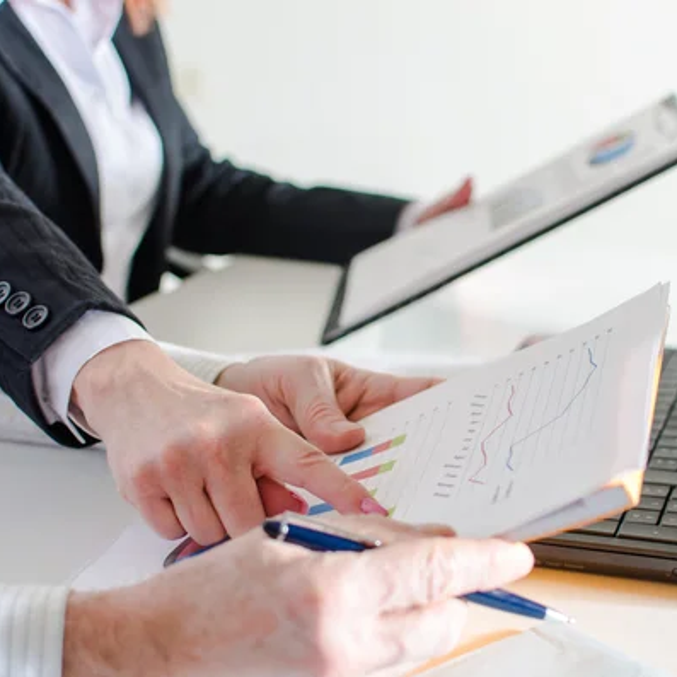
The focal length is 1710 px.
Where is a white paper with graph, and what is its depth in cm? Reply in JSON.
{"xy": [524, 432], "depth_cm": 71.3}
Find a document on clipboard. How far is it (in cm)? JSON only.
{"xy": [514, 212], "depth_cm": 107.0}
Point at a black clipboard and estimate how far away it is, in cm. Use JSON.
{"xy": [495, 254], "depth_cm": 99.1}
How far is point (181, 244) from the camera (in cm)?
133.0
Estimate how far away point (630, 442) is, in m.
0.645
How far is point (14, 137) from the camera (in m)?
1.050
